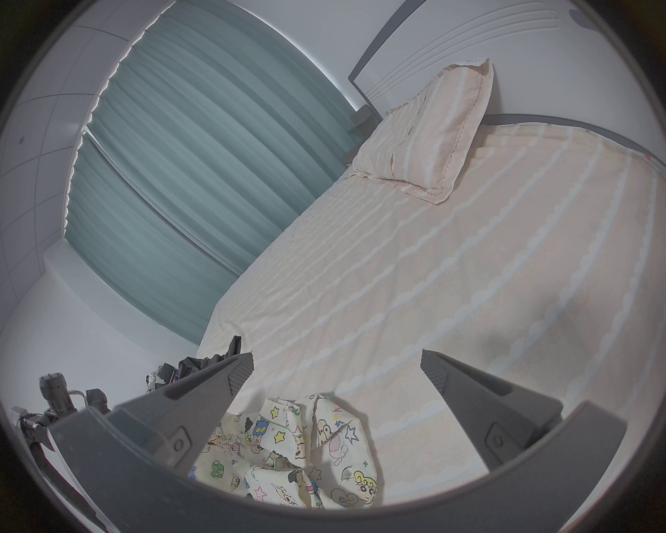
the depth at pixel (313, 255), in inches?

23.8

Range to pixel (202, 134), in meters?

0.988

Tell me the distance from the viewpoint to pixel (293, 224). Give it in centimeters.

115.5

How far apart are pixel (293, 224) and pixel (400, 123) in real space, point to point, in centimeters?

84.2

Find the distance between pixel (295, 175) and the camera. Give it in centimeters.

131.9

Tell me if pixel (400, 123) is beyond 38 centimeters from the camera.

Yes

